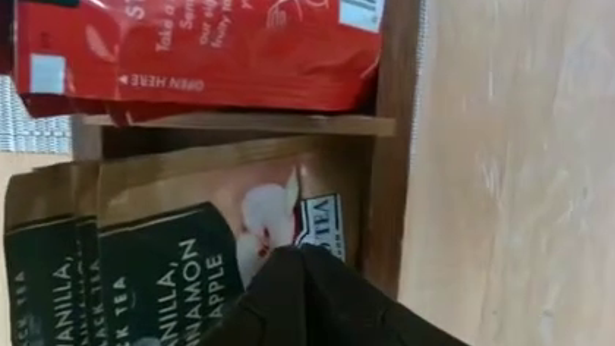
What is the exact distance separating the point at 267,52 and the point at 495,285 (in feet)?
0.38

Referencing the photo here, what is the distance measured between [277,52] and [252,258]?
0.04 m

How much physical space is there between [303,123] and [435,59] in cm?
6.8

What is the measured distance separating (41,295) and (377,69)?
7.8 centimetres

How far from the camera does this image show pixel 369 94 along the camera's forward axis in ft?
0.31

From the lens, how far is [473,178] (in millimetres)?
148

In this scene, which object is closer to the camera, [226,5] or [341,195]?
[226,5]

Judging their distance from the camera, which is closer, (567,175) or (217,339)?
(217,339)

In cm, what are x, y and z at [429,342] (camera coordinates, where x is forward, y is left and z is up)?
(6.5, -1.6, -2.2)

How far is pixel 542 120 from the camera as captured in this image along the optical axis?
145 mm

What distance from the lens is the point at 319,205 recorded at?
0.10m

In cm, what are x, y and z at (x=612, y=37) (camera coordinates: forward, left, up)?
(14.1, -8.3, 3.7)

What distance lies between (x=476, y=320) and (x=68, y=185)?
0.423 ft

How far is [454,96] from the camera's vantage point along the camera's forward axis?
0.14m

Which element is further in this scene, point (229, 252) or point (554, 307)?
point (554, 307)

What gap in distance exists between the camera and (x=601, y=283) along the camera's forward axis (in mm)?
154

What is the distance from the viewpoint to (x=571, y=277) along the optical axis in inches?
6.04

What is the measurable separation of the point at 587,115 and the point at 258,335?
0.12m

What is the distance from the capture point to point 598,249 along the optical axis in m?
0.15

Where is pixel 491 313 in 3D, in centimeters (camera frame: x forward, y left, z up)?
(15.6, -5.7, -4.4)

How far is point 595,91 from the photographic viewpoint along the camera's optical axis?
0.14m

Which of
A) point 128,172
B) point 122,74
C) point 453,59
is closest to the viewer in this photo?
point 122,74

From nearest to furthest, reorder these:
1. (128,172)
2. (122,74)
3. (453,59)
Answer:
1. (122,74)
2. (128,172)
3. (453,59)
